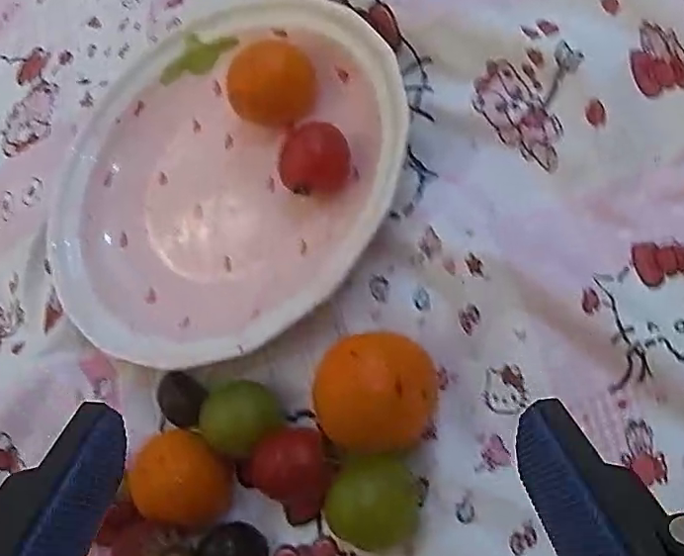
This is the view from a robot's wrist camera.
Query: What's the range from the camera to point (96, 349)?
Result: Around 28.8 centimeters
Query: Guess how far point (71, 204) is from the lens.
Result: Around 31.1 centimeters
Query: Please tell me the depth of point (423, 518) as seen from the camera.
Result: Around 19.5 centimeters
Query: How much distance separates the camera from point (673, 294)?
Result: Around 18.0 centimeters
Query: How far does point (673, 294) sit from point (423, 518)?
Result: Around 11.2 centimeters
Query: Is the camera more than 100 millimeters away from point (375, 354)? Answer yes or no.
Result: Yes
